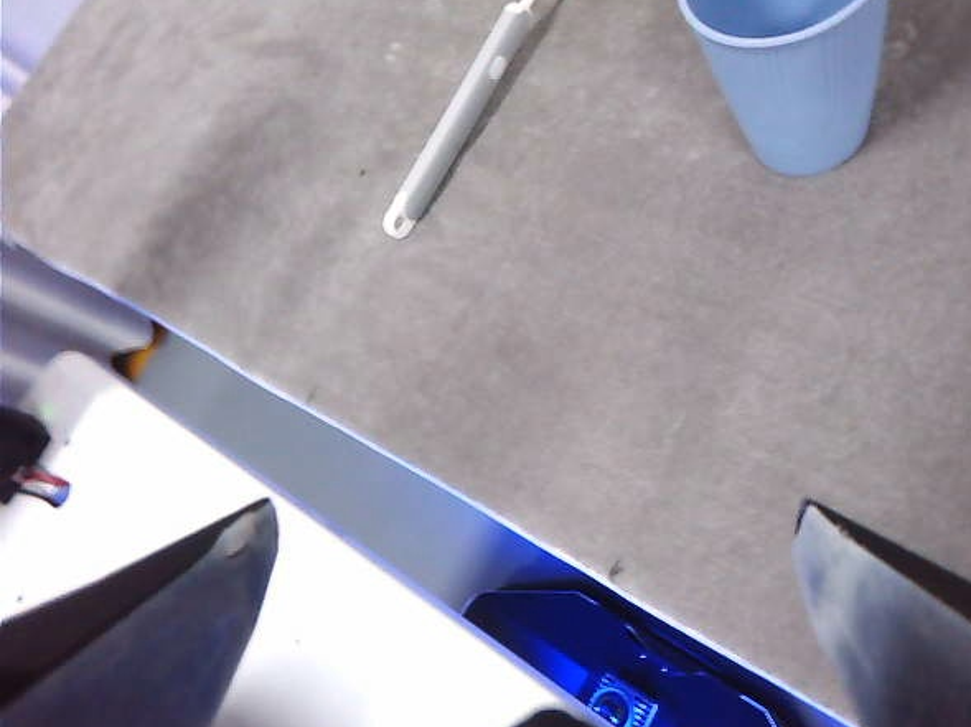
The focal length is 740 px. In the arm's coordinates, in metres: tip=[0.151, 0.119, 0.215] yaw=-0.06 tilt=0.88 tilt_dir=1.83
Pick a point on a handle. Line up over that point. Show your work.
Handle: at (449, 137)
Going straight down, the gripper lands at: (716, 641)
Error right in the image ~ -0.131 m
Error up in the image ~ 0.297 m
Image right, in the arm's axes = (cos(yaw), sin(yaw)) = (cos(-0.06), sin(-0.06)) = (0.998, -0.060)
Image up, in the arm's axes = (-sin(yaw), cos(yaw)) = (0.060, 0.998)
Move = error right * image right + error up * image up = -0.131 * (0.998, -0.060) + 0.297 * (0.060, 0.998) = (-0.113, 0.304) m
Goal = tip + move = (0.151, 0.119) + (-0.113, 0.304) = (0.038, 0.423) m
Distance to move = sqrt((-0.113)**2 + 0.304**2) = 0.324 m
Lined up before moving (within 0.02 m)? 0.324 >= 0.02, so no
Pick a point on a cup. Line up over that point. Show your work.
Cup: at (793, 46)
Going straight down, the gripper lands at: (716, 641)
Error right in the image ~ 0.065 m
Error up in the image ~ 0.193 m
Image right, in the arm's axes = (cos(yaw), sin(yaw)) = (cos(-0.06), sin(-0.06)) = (0.998, -0.060)
Image up, in the arm's axes = (-sin(yaw), cos(yaw)) = (0.060, 0.998)
Move = error right * image right + error up * image up = 0.065 * (0.998, -0.060) + 0.193 * (0.060, 0.998) = (0.076, 0.189) m
Goal = tip + move = (0.151, 0.119) + (0.076, 0.189) = (0.227, 0.308) m
Distance to move = sqrt(0.076**2 + 0.189**2) = 0.204 m
Lined up before moving (within 0.02 m)? 0.204 >= 0.02, so no
